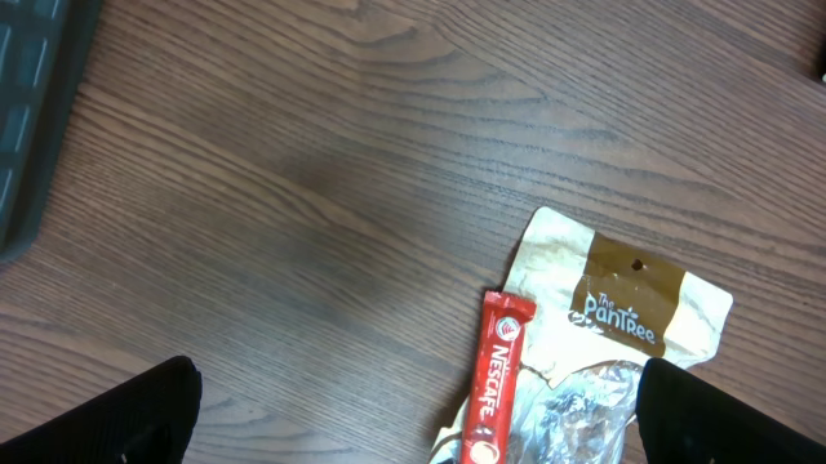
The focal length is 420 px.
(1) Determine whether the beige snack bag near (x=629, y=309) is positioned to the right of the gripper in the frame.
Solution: yes
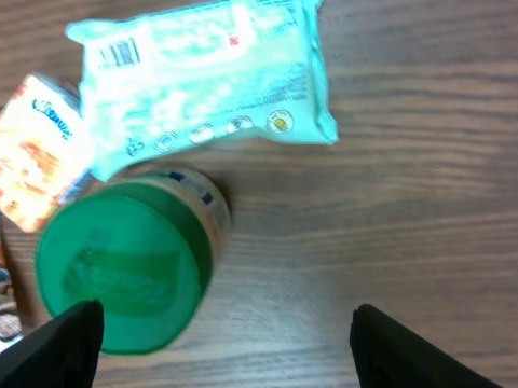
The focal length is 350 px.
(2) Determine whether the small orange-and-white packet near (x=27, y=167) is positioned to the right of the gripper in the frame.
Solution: no
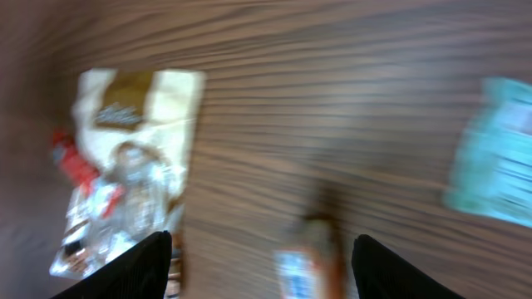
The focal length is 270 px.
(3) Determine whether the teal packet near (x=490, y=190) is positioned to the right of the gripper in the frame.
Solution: yes
